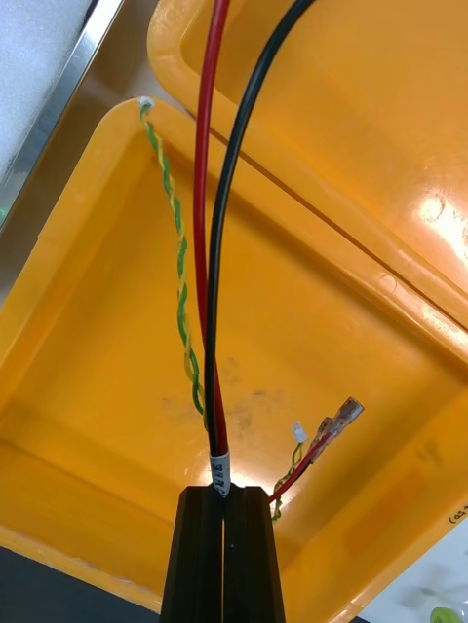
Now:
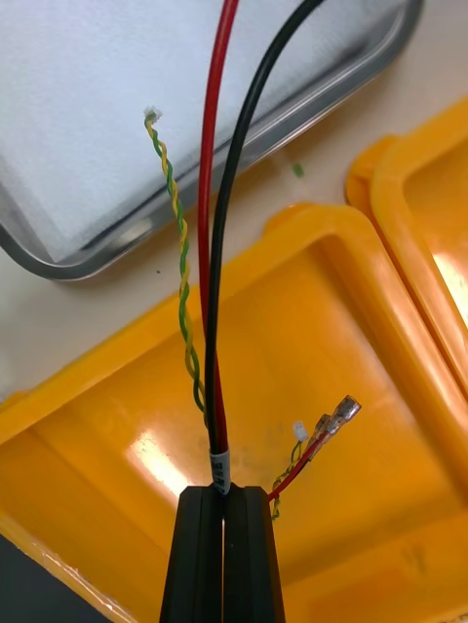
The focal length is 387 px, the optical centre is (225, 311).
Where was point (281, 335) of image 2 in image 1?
[189, 268]
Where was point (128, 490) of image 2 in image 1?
[121, 475]
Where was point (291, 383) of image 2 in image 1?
[222, 313]
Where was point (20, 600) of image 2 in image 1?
[64, 615]
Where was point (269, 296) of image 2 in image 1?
[160, 233]
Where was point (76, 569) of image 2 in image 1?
[78, 559]
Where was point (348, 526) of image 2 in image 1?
[352, 444]
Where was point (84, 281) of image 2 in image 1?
out of view
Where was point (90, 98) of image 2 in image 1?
out of view
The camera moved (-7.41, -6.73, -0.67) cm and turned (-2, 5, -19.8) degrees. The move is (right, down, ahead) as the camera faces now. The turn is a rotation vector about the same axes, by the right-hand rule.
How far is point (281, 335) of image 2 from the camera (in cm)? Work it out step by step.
Match in image 1: (189, 268)
Lens distortion: small
With the camera's turn undone = (189, 268) rotated by (2, -5, 19.8) degrees = (174, 238)
Disparity in x = 174 − 281 = -107 px
Pixels from centre = 174 − 225 = -51 px
Depth = (focal length × move right − pixels from centre × move ahead) ÷ disparity = (387 × (-7.41) − (-51) × (-0.67)) ÷ (-107) = (-2867.67 − 34.17) ÷ (-107) = -2901.84 ÷ (-107) = 27.1 cm
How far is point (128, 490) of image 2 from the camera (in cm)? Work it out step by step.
Match in image 1: (121, 475)
Lens distortion: small
With the camera's turn undone = (121, 475) rotated by (2, -5, 19.8) degrees = (37, 413)
Disparity in x = 37 − 128 = -91 px
Pixels from centre = 37 − 225 = -188 px
Depth = (focal length × move right − pixels from centre × move ahead) ÷ disparity = (387 × (-7.41) − (-188) × (-0.67)) ÷ (-91) = (-2867.67 − 125.96) ÷ (-91) = -2993.63 ÷ (-91) = 32.9 cm
